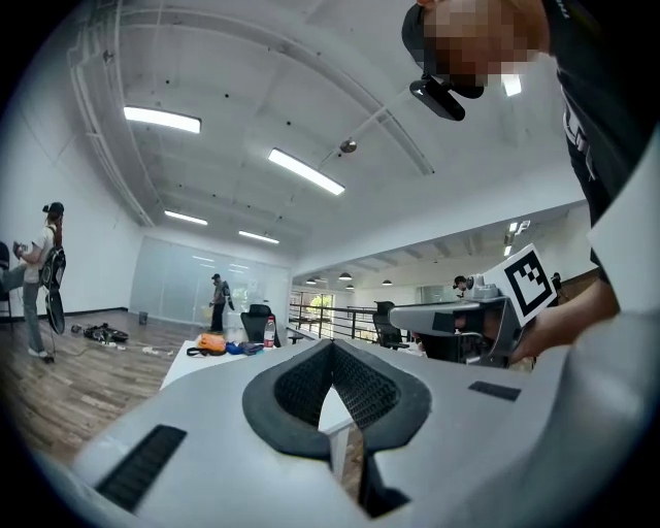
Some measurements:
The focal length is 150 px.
How far away from the viewer does the bottle at x=269, y=333 sit?
A) 1.4 ft B) 2.9 ft C) 0.7 ft
Answer: B
how far between the orange bag at x=211, y=343 and the bottle at x=269, y=333
A) 4.3 ft B) 2.2 ft C) 1.1 ft
Answer: C
Need the farther of the orange bag at x=211, y=343 and the surface at x=437, y=234 from the camera.
A) the orange bag at x=211, y=343 B) the surface at x=437, y=234
Answer: B
How far away from the viewer does the surface at x=275, y=299 sit?
A) 18.3 ft B) 11.9 ft
Answer: A
Find out if the surface at x=367, y=170 is farther than 20 ft from the camera
A) Yes B) No
Answer: B
The surface at x=260, y=206 is further than the surface at x=277, y=343 by how much?
A) 8.1 ft B) 14.3 ft
Answer: A
The surface at x=244, y=136 vs the surface at x=253, y=153, which is nearer the lens?
A) the surface at x=253, y=153 B) the surface at x=244, y=136
Answer: B
